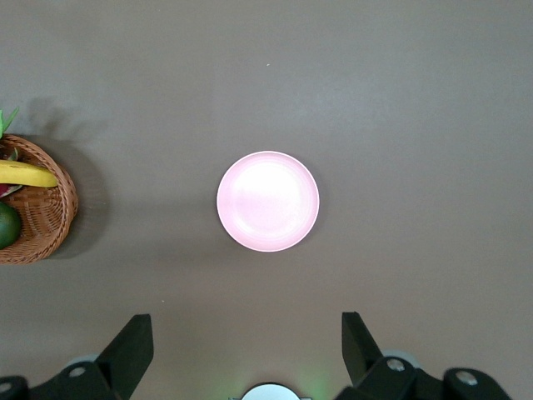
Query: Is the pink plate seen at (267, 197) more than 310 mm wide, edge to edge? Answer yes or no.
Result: no
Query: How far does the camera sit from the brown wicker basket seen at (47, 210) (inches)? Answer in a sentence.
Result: In camera coordinates, the brown wicker basket seen at (47, 210) has a depth of 25.0 in.
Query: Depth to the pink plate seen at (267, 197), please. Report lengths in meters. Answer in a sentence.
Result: The pink plate seen at (267, 197) appears at a camera distance of 0.633 m.
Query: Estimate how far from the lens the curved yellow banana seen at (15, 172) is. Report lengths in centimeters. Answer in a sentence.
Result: In this image, the depth of the curved yellow banana seen at (15, 172) is roughly 54.1 cm.
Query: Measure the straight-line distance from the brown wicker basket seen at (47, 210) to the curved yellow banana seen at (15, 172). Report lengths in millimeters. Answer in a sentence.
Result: The 3D distance between the brown wicker basket seen at (47, 210) and the curved yellow banana seen at (15, 172) comes to 116 mm.
